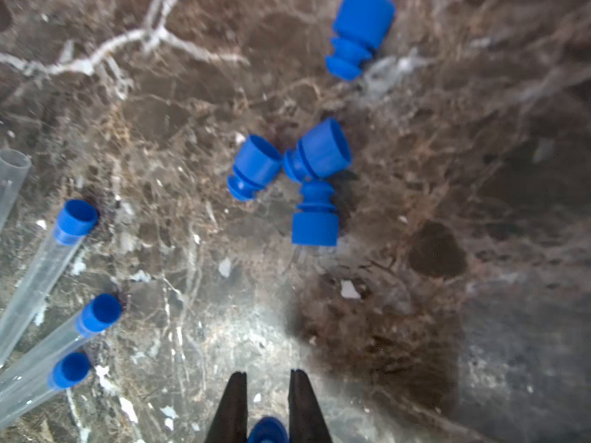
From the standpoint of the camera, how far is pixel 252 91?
0.109 m

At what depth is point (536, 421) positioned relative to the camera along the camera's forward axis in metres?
0.094

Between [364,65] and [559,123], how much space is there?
0.055m

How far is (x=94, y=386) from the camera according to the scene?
0.501 feet

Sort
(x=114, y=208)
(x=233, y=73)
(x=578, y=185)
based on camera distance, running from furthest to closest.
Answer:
(x=114, y=208) > (x=233, y=73) > (x=578, y=185)

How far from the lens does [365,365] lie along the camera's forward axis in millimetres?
107

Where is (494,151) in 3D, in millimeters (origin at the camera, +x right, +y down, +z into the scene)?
(57, -19, 90)

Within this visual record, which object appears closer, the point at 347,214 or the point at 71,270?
the point at 347,214

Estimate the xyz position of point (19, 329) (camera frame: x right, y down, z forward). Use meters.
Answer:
(-0.174, 0.064, 0.161)

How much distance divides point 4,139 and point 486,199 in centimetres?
24.6

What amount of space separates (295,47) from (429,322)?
0.099 meters

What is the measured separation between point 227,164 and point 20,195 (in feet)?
0.479

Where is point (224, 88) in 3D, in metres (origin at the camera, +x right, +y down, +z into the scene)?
(-0.029, -0.050, 0.112)

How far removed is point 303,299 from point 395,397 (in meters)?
0.044

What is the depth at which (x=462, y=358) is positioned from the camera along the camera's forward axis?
0.322ft

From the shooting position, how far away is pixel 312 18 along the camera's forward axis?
10.0cm

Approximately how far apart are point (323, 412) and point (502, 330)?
6.7 centimetres

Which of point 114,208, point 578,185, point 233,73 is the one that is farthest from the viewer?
point 114,208

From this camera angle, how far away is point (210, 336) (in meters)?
0.126

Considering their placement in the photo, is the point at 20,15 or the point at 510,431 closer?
the point at 510,431

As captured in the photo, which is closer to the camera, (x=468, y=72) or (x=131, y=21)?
(x=468, y=72)

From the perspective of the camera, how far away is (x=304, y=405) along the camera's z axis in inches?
2.98

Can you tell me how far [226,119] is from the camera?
11.3 centimetres
